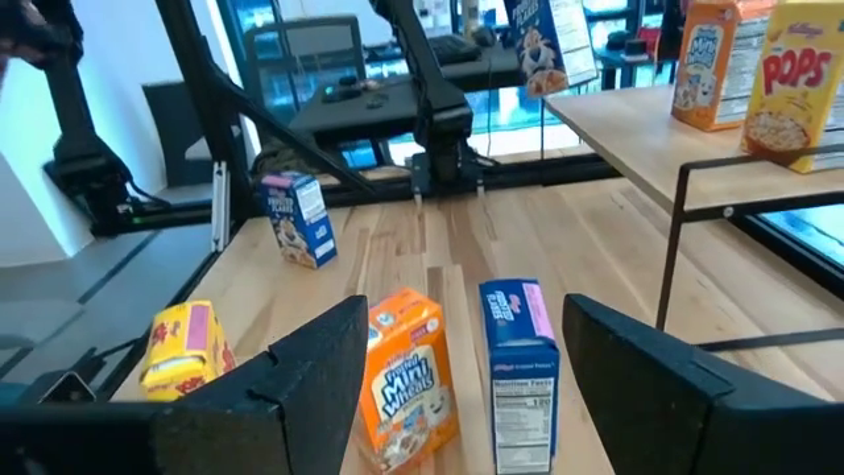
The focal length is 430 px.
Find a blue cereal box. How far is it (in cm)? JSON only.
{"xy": [292, 191], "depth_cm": 53.1}
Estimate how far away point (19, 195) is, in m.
2.430
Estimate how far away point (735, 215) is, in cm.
31.9
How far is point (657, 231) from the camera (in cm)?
57.3
